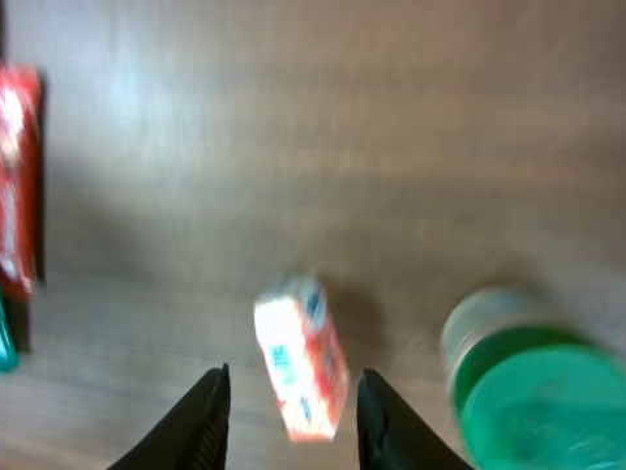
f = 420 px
**Question:** Who's closer to the camera, the surface at (x=320, y=330) or the surface at (x=80, y=34)?
**Answer:** The surface at (x=320, y=330).

**Question:** Which is closer: the surface at (x=98, y=62), the surface at (x=535, y=157)?
**Answer:** The surface at (x=535, y=157).

**Question:** Compute the depth of the surface at (x=596, y=313) in camera coordinates. (Unit: inches) No need to be exact.
**Answer:** Approximately 9 inches.

**Question:** How far away from the viewer does the surface at (x=239, y=166) sit? (Unit: inches) No need to be exact.
**Answer:** Approximately 10 inches.

**Question:** Report the point-to-point distance between the surface at (x=80, y=34) and the surface at (x=535, y=157). (Unit: inches) No need to be exact.
**Answer:** Approximately 11 inches.

**Question:** What's the range from the camera to the surface at (x=119, y=86)? (Unit: inches) No need to be exact.
**Answer:** Approximately 10 inches.

